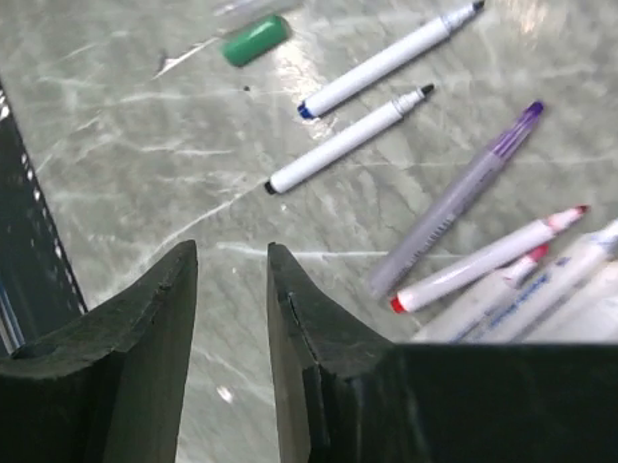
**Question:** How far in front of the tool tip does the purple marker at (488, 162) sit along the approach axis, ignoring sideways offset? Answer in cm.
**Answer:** Approximately 6.3 centimetres

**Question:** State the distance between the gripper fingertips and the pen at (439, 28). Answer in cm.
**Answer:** Approximately 13.9 centimetres

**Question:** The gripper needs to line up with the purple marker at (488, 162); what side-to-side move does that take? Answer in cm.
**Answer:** Right by 10.2 centimetres

